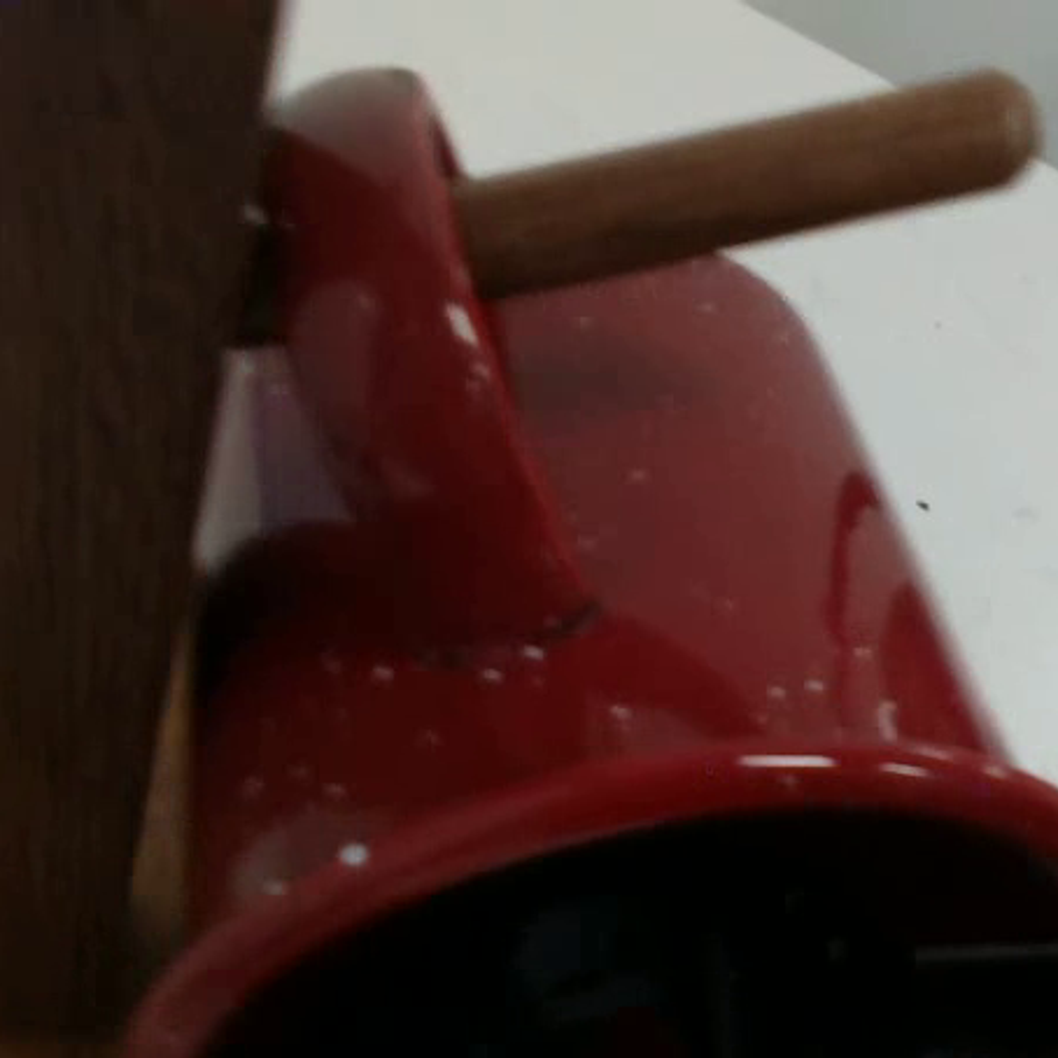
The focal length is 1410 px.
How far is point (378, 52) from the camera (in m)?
0.402
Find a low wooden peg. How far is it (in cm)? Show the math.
Location: (739, 187)
Opposite edges: (463, 243), (1041, 123)
Apparent size = √((1041 - 463)² + (243 - 123)²) = 590 px
Physical size ≈ 4.6 cm
Depth = focal length × physical size / apparent size = 1410 × 4.6 / 590 = 11.0 cm
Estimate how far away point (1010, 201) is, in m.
0.475
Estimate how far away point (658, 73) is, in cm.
44.7
